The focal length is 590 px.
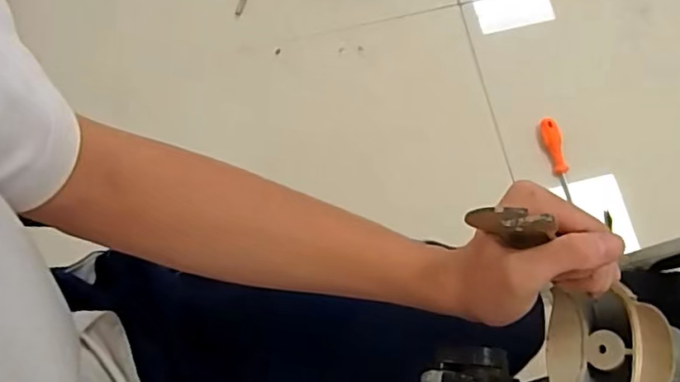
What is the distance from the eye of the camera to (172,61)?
1219 mm

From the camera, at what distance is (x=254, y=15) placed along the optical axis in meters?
1.211

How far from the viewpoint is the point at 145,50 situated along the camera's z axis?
122.0 centimetres

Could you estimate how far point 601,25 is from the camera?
1111mm

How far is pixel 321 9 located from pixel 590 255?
1.004 m

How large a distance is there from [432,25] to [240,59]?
0.394 metres

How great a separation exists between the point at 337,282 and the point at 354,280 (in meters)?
0.012

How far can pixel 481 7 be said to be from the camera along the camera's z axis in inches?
45.83

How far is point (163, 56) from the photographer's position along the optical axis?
1.220 metres

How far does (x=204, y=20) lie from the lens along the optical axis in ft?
4.010

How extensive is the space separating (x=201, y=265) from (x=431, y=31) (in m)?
0.904

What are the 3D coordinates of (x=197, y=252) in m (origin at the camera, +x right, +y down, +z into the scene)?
(-0.085, 0.037, 0.374)

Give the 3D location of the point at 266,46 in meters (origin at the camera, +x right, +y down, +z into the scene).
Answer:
(-0.141, -0.292, 1.196)

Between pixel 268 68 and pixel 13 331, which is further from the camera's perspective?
pixel 268 68

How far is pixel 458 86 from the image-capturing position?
1.143 m

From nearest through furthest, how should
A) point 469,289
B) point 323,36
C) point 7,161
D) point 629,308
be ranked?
point 7,161, point 469,289, point 629,308, point 323,36

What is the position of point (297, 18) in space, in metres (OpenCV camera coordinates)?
(-0.081, -0.351, 1.196)

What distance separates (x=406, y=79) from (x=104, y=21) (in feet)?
2.026

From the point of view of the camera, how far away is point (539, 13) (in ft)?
3.687

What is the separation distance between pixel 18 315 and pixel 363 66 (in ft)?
3.066

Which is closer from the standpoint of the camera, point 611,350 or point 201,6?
point 611,350

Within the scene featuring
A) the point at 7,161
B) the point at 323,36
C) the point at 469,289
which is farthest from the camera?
the point at 323,36

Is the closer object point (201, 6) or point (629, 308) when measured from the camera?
point (629, 308)
